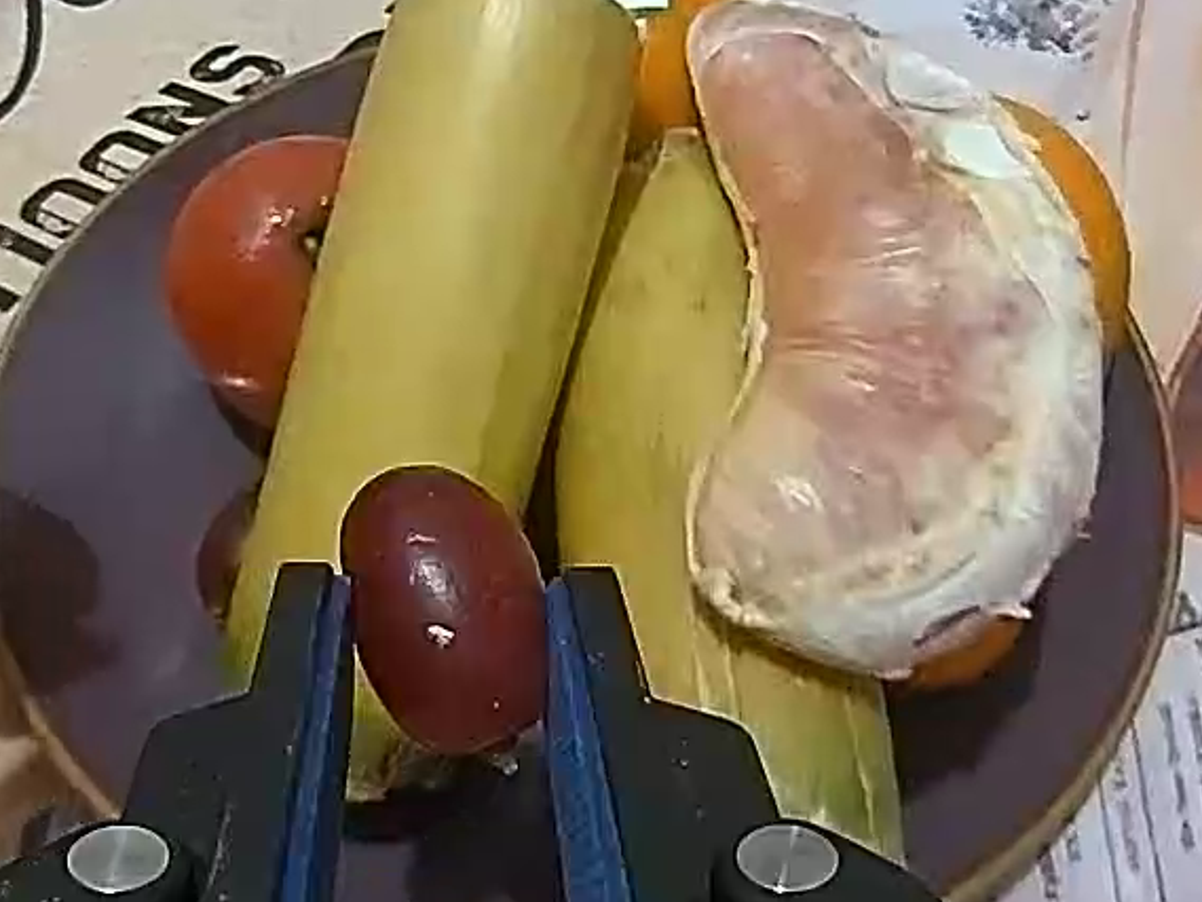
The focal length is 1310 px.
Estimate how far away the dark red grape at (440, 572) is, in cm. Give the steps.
Real size: about 2.8 cm
Edge pixels: (418, 466), (480, 755)
Size in pixels = sqrt((480 - 418)^2 + (755 - 466)^2) = 296 px
Distance from the camera = focal length * real size / size in pixels = 1310 * 2.8 / 296 = 12.4 cm
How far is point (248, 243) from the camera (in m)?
0.20
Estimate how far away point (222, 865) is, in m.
0.08
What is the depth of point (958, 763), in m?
0.16
